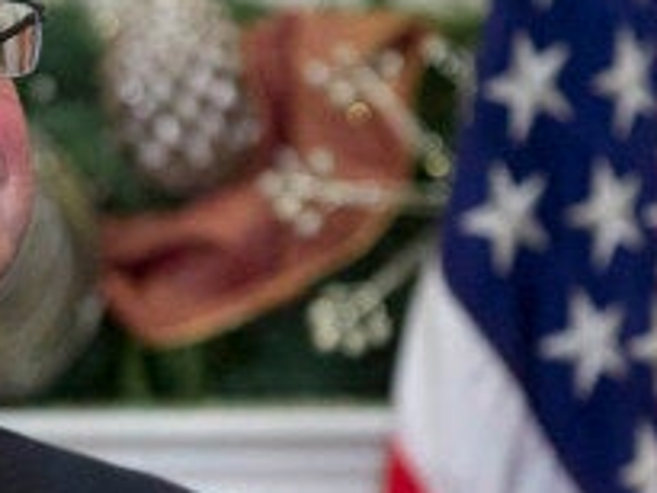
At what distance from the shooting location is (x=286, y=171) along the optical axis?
22.9ft

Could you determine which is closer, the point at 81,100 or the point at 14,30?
the point at 14,30

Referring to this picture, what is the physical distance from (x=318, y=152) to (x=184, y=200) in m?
0.18

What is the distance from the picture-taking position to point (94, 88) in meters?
7.06

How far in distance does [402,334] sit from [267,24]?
43 centimetres

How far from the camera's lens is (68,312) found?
22.3 feet

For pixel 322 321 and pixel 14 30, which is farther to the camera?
pixel 322 321

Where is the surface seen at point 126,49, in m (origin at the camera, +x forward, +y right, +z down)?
(6.83, -0.25, -0.24)

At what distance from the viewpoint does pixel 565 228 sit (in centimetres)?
663

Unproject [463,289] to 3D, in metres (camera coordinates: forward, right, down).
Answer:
(6.58, 0.16, 0.05)

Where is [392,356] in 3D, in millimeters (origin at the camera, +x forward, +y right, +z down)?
(7118, 82, 141)

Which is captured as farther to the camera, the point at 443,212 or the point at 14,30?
the point at 443,212

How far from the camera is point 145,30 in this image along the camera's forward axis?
6.80 meters

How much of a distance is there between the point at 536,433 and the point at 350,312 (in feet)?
1.51

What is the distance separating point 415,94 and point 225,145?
0.31 meters

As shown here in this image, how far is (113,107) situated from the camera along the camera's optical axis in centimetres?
688

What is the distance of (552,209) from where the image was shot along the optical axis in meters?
6.64

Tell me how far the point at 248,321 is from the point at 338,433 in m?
0.28

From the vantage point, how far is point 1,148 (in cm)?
362

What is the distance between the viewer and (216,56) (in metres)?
6.83

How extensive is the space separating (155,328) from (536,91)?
0.62 metres
